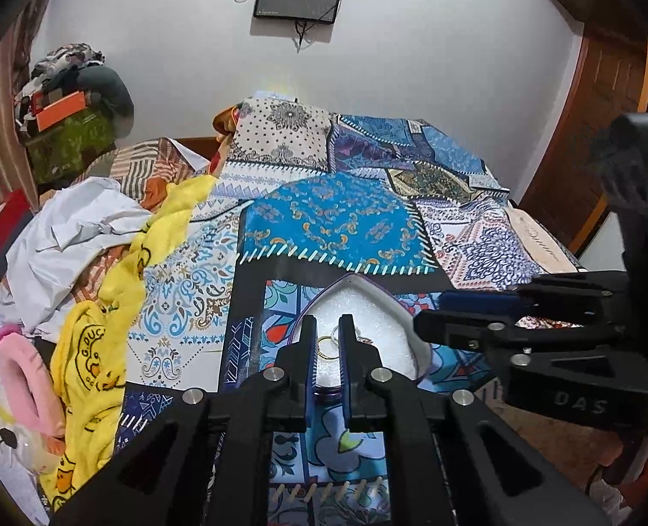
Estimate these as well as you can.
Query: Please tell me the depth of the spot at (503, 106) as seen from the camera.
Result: 128.5 cm
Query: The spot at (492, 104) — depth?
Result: 128.5 cm
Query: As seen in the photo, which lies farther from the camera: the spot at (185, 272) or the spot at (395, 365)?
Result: the spot at (185, 272)
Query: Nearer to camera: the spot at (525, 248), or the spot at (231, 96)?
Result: the spot at (525, 248)
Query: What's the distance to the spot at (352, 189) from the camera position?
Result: 40.0 cm
